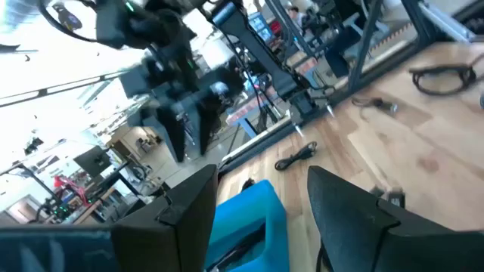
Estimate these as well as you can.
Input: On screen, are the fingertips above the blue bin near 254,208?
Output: Yes.
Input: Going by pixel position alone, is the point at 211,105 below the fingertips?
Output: No.
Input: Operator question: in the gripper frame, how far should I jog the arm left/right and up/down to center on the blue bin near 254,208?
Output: It's 1.0 centimetres to the right and 23.9 centimetres down.
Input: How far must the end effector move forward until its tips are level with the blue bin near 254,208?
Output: 31.1 centimetres in the pointing direction.
